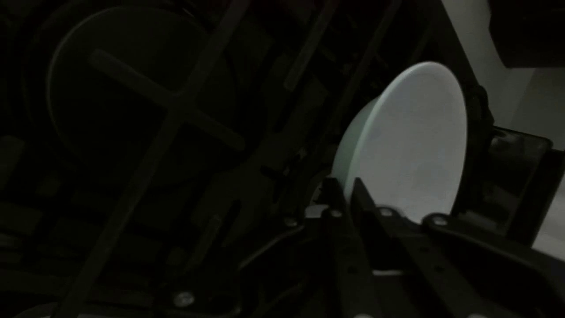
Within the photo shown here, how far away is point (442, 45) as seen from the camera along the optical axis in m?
0.29

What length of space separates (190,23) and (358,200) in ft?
0.46

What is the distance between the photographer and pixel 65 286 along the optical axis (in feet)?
0.50

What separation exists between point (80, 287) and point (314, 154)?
0.15 meters

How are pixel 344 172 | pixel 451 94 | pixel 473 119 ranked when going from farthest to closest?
pixel 473 119 > pixel 451 94 > pixel 344 172

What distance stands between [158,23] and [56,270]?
136 millimetres

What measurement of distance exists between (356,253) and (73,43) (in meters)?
0.16

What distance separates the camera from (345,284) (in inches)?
3.15

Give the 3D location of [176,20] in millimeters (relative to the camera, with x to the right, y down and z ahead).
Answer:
(-61, -80, 184)

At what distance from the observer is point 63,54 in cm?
15.8

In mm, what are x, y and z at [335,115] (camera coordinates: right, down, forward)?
(36, -32, 228)

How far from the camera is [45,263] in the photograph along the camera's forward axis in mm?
153

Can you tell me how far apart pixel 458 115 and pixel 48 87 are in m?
0.23

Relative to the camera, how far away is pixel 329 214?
127 mm

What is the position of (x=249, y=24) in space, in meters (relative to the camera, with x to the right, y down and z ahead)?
(-0.023, -0.090, 0.214)

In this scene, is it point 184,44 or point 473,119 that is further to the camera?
point 473,119

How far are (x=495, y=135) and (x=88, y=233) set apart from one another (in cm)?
47.3

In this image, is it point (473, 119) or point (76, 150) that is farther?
point (473, 119)

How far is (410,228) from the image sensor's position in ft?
0.39

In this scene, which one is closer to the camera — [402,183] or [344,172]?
[344,172]

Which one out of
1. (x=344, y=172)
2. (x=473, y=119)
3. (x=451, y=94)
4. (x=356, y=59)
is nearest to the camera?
(x=344, y=172)

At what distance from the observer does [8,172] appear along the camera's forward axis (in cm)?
12.3

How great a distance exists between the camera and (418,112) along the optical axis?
0.20m
